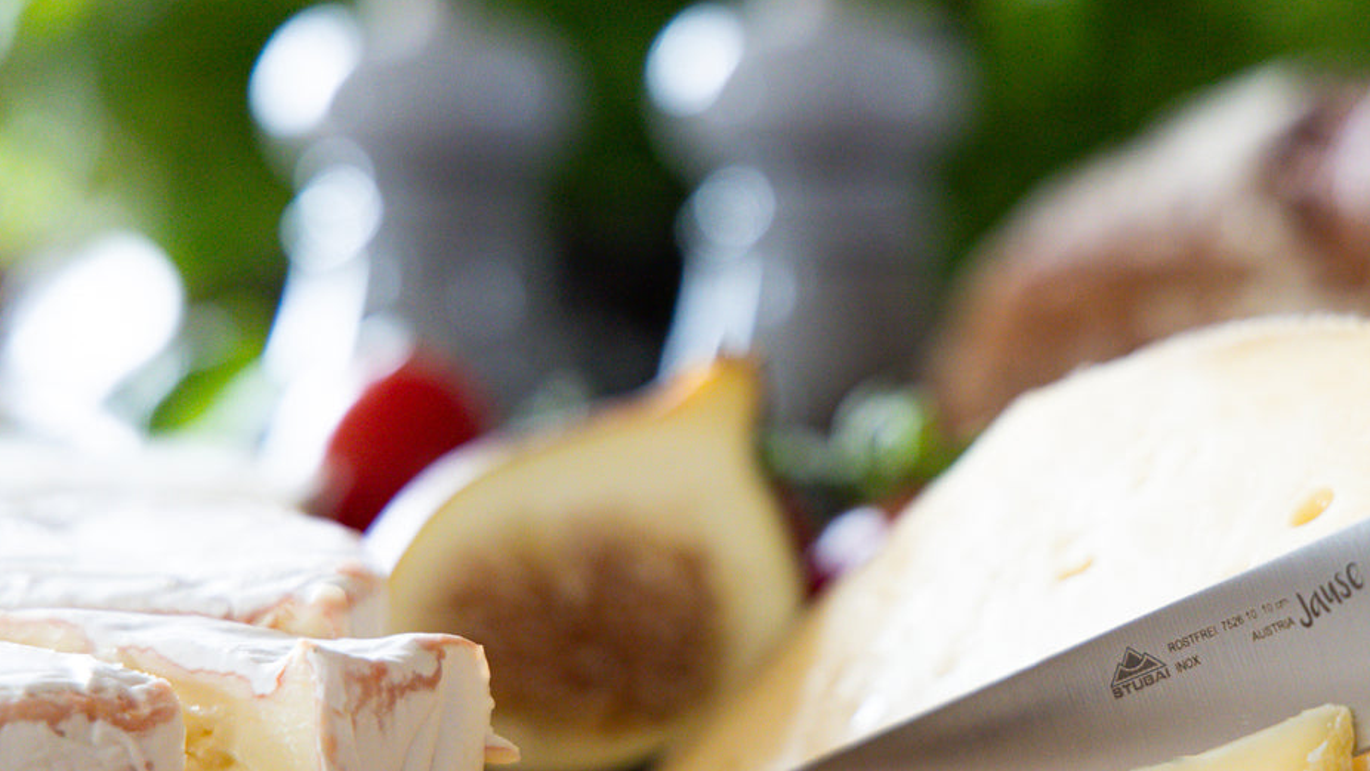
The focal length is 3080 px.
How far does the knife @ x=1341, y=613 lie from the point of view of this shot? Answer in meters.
I'd say 0.362 meters.

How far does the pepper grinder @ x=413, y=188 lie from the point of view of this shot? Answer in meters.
I'd say 0.697 meters.

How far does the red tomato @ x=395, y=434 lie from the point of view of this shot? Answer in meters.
I'd say 0.552 meters.

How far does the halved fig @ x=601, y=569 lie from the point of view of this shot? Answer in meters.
I'd say 0.473 meters.

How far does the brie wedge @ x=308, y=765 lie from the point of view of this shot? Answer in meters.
I'd say 0.351 meters.

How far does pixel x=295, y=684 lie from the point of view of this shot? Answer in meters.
I'd say 0.352 meters.

